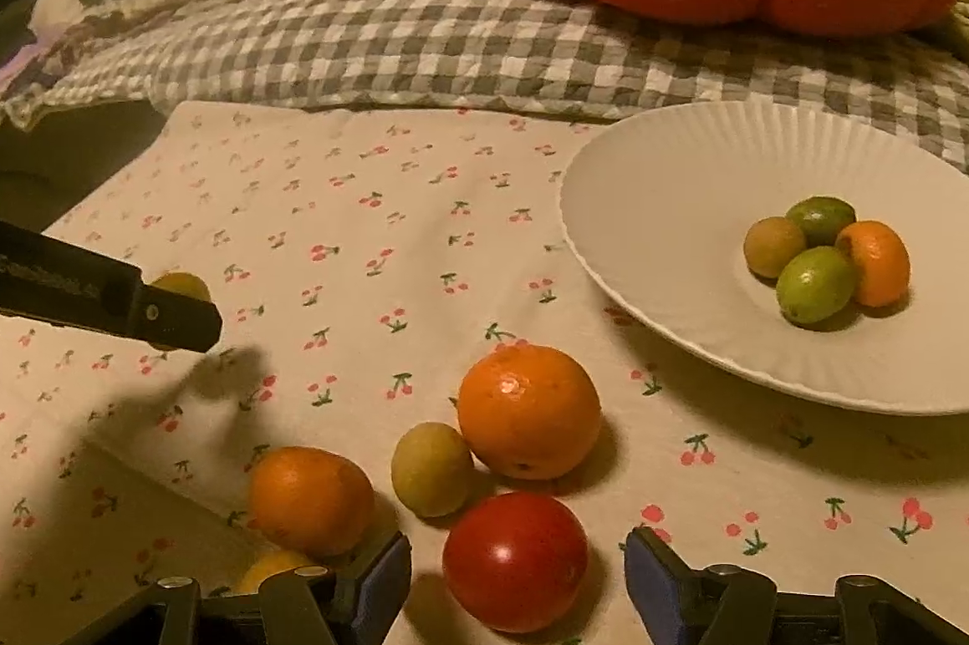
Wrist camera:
Along the camera's viewing axis, the white plate at pixel [660, 198] is 0.254 m out.
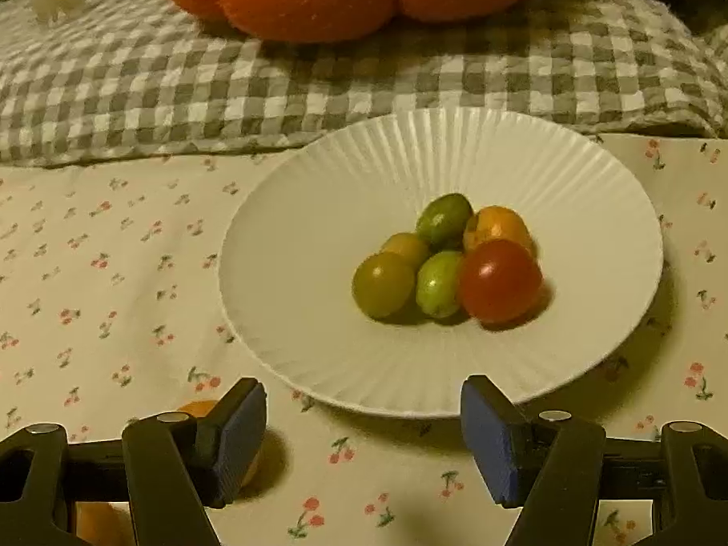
Along the camera's viewing axis, the white plate at pixel [325, 208] is 0.325 m out.
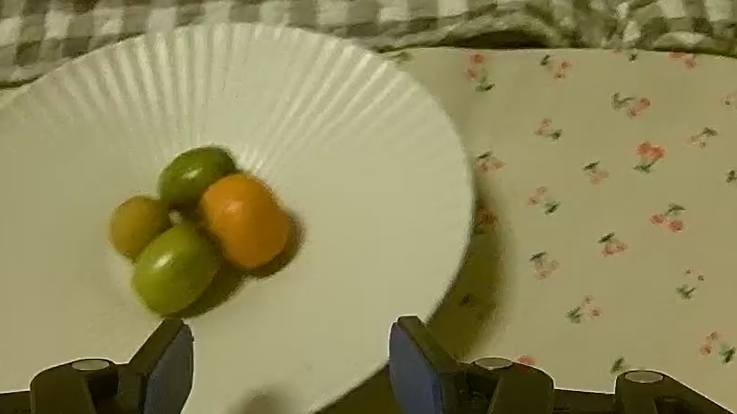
Along the camera's viewing axis, the orange at pixel [243, 212] is 0.242 m out.
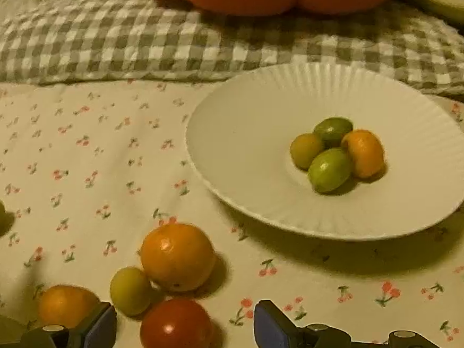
Along the camera's viewing axis, the red tomato at pixel [178, 328] is 0.184 m out.
